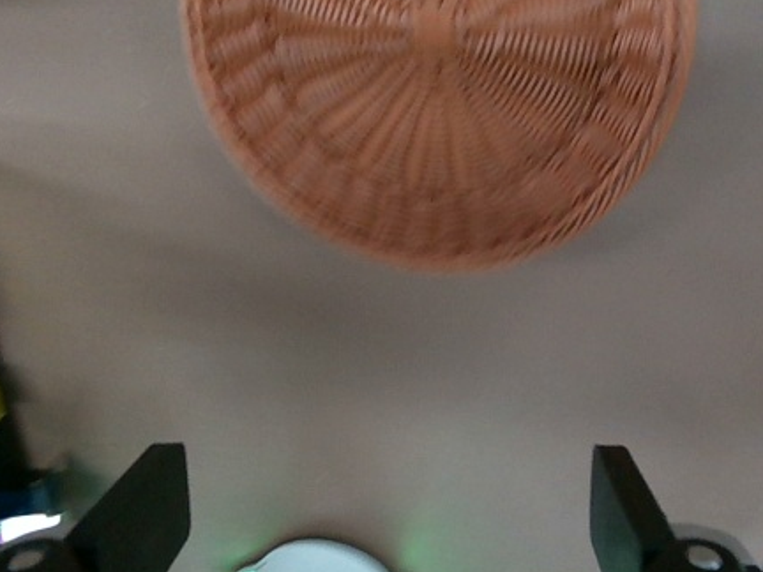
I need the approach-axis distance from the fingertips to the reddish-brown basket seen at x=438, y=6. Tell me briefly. To be level with the reddish-brown basket seen at x=438, y=6, the gripper must still advance 28.7cm.
